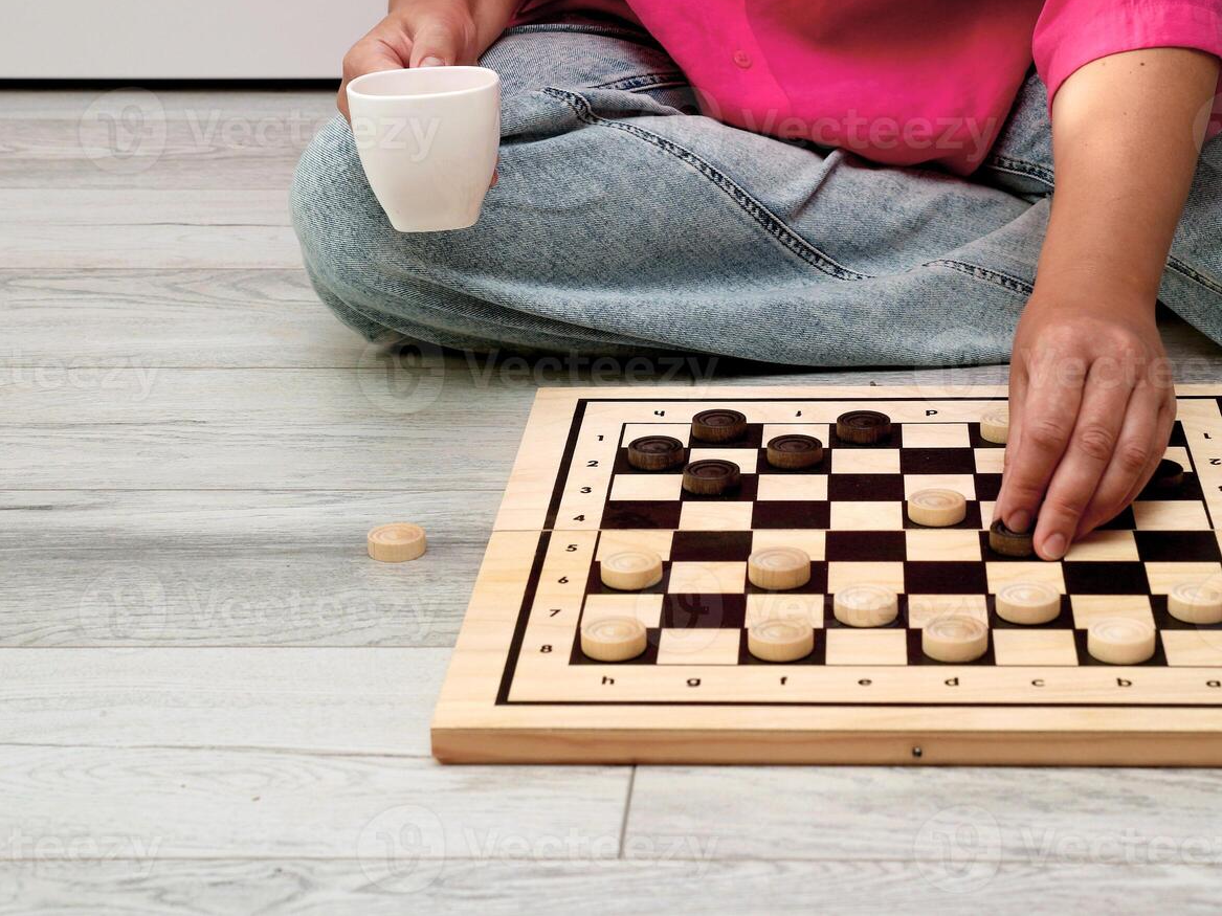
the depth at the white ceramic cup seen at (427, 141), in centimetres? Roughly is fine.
121 cm
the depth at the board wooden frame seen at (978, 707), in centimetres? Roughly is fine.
104 cm
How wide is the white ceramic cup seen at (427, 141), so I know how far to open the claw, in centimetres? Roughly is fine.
7 cm
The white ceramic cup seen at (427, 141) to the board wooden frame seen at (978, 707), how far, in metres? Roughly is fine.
0.41 m
